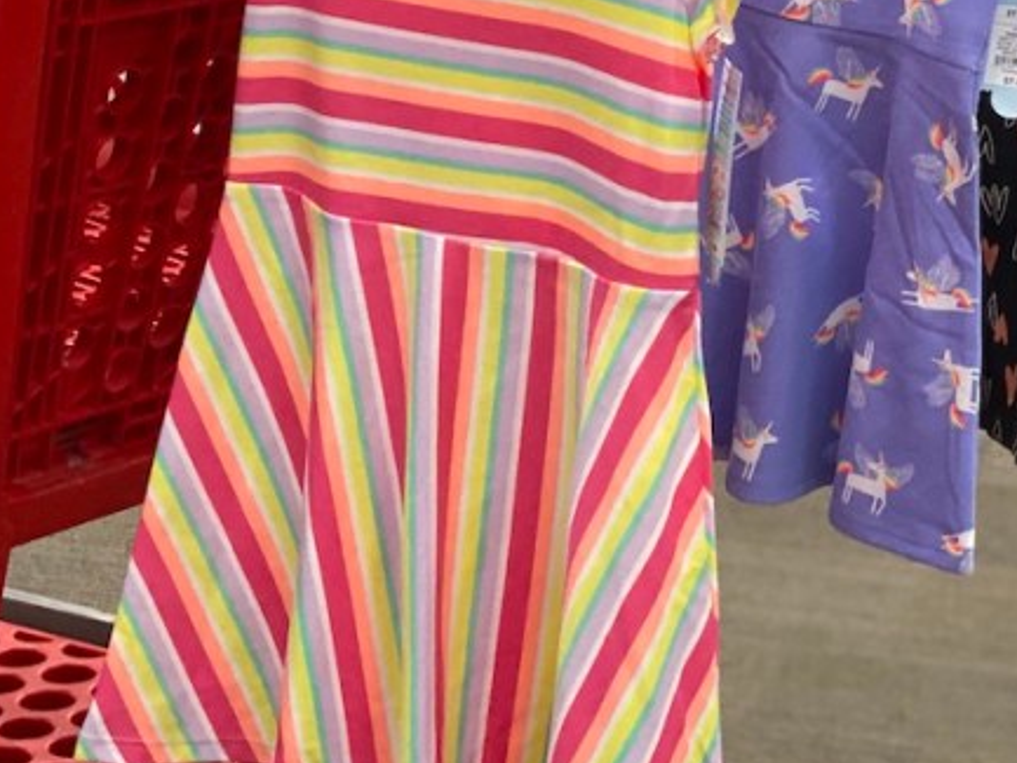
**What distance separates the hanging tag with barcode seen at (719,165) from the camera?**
~6.8 feet

